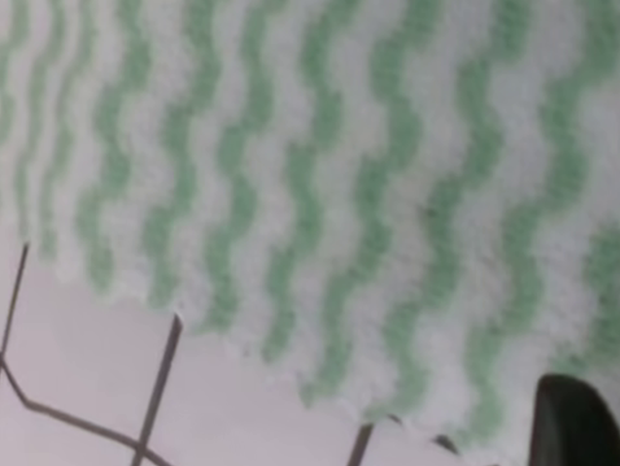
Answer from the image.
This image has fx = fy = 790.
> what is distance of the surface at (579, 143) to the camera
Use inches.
4.6 in
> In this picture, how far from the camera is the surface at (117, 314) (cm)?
17.4 cm
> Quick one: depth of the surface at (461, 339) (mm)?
129 mm
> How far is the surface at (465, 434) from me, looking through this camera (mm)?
133 mm
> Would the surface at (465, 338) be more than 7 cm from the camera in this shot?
Yes
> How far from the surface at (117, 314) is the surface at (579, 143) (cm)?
10.4 cm
